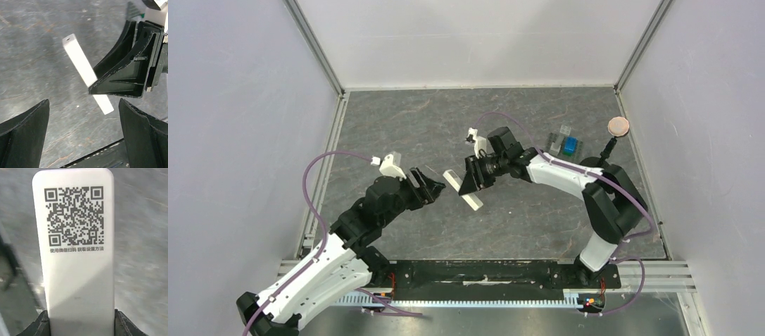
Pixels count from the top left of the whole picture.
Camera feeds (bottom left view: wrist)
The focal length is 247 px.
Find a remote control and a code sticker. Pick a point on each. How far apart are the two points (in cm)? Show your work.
Remote control: pixel (79, 281), depth ~ 12.3 cm
Code sticker: pixel (73, 216), depth ~ 11.1 cm
Difference across the image ~ 2.9 cm
Depth difference = 12.3 - 11.1 = 1.2 cm
Straight-line distance = sqrt(difference across the image**2 + depth difference**2) = sqrt(2.9**2 + 1.2**2) = 3.1 cm
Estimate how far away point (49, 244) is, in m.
0.116
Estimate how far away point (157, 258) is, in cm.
22.2
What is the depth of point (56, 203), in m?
0.109
